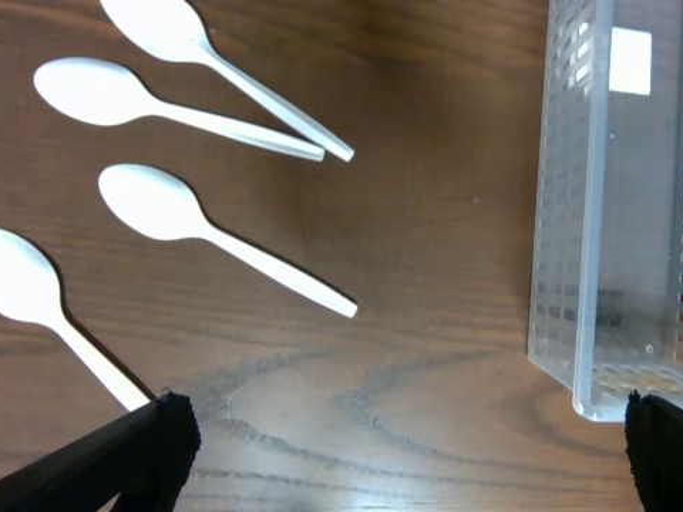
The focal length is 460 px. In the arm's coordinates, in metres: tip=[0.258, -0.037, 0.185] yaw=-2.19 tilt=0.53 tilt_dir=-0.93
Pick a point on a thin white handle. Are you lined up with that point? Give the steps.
Thin white handle: at (290, 276)
Where the gripper would land: (348, 324)
Error right in the picture ≈ -0.035 m
Error up in the picture ≈ 0.029 m
Picture right, in the arm's axes = (cos(yaw), sin(yaw)) = (cos(-2.19), sin(-2.19)) = (-0.580, -0.814)
Picture up, in the arm's axes = (-sin(yaw), cos(yaw)) = (0.814, -0.580)
Move = error right × picture right + error up × picture up = -0.035 × (-0.580, -0.814) + 0.029 × (0.814, -0.580) = (0.044, 0.012) m
New position = tip + move = (0.258, -0.037) + (0.044, 0.012) = (0.302, -0.025) m
Length of the move = √(0.044² + 0.012²) = 0.046 m
Lined up (within 0.02 m)? 0.046 ≥ 0.02, so no
